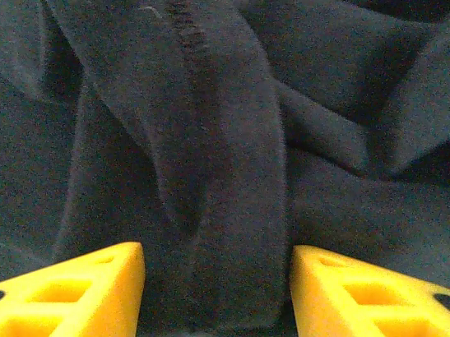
Lateral offset, tool tip to the dark fabric located at (346, 41)? -> 4.1 centimeters right
What's the forward offset of the dark fabric located at (346, 41) from the fingertips along the tool axis? -> approximately 3.7 centimeters
